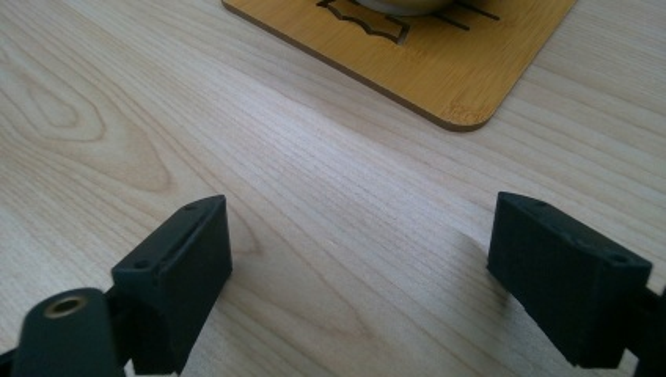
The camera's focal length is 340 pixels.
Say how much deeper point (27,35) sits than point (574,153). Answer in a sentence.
From the viewpoint, point (27,35) is farther than point (574,153) by approximately 1.2 in.

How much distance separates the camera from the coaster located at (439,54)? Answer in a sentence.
The camera depth at the coaster located at (439,54) is 5.6 in.

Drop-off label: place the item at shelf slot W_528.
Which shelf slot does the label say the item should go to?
shelf slot W_528

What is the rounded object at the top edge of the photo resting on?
a flat board with dark markings

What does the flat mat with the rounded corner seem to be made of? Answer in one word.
Wood

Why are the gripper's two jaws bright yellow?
They aren't yellow; both jaws are black.

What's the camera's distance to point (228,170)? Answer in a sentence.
In camera coordinates, point (228,170) has a depth of 4.6 in.

